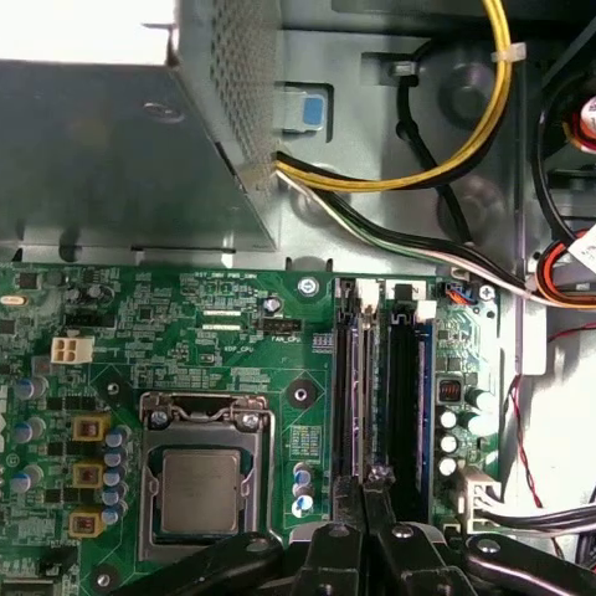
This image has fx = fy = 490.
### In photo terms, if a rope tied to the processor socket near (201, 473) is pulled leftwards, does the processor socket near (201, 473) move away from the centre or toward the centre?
Away from the centre

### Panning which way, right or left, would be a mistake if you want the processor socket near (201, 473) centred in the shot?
Right

